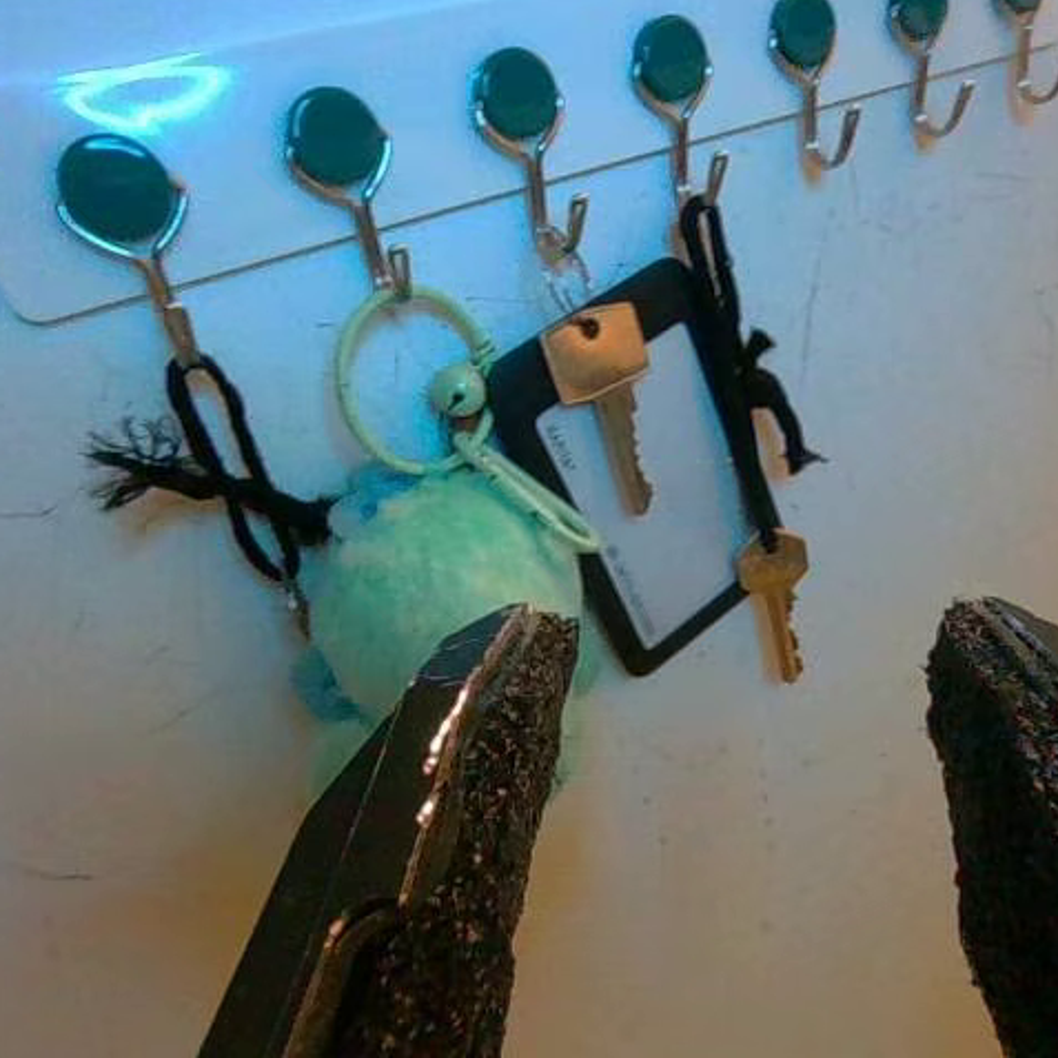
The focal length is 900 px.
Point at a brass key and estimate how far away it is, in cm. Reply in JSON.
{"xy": [595, 349], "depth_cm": 22.2}
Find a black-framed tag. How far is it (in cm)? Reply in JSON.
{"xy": [659, 582], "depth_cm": 26.1}
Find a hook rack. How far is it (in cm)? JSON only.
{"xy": [336, 143], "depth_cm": 18.8}
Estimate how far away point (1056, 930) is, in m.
0.073
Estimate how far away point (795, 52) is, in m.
0.238
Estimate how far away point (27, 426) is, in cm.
17.6
